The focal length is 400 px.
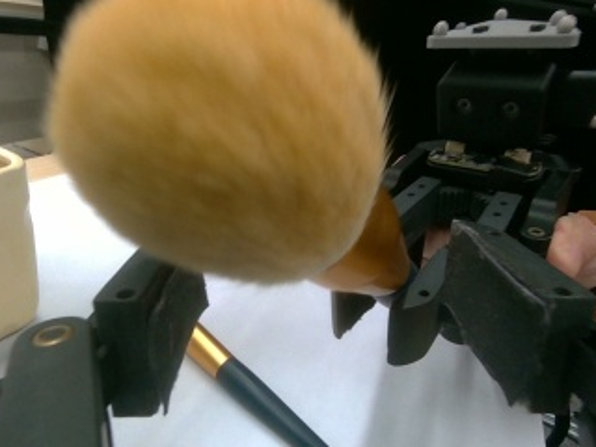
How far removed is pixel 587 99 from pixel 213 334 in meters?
0.243

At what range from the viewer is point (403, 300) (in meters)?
0.116

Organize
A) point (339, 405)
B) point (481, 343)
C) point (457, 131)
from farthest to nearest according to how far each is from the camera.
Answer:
point (339, 405), point (457, 131), point (481, 343)

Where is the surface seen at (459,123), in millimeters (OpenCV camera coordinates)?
(76, -47, 192)

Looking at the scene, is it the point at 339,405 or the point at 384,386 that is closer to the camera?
the point at 339,405

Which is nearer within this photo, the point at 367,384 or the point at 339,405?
the point at 339,405

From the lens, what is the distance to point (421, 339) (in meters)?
0.120

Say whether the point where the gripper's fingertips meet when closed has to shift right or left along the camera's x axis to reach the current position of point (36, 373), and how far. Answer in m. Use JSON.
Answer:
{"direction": "left", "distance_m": 0.044}

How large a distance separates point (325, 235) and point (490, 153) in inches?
6.18

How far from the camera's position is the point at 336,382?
0.866ft

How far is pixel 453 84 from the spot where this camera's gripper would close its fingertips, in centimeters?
11.7

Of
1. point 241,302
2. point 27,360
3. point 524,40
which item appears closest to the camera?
point 27,360

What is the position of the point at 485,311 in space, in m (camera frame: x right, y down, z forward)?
(0.038, 0.018, 0.083)

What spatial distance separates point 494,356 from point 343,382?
20.1 centimetres

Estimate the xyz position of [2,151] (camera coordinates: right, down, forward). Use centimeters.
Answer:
(-16.0, -3.9, 21.1)

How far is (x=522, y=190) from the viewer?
0.174 m

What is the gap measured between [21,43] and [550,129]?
1.714 meters

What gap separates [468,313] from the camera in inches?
3.50

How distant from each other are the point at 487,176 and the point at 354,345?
0.168 m

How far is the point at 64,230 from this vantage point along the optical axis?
1.137 ft

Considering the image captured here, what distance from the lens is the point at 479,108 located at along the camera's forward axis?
182 millimetres

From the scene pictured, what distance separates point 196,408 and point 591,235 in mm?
210

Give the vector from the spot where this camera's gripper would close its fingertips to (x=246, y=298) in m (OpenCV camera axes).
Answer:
(-0.047, 0.053, 0.206)

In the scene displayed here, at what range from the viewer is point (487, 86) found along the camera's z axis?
0.573ft

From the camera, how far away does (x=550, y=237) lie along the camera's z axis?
0.462 ft

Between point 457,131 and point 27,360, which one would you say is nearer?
point 27,360

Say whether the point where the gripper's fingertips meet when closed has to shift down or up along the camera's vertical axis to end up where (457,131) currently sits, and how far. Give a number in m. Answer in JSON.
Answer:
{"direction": "up", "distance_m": 0.051}
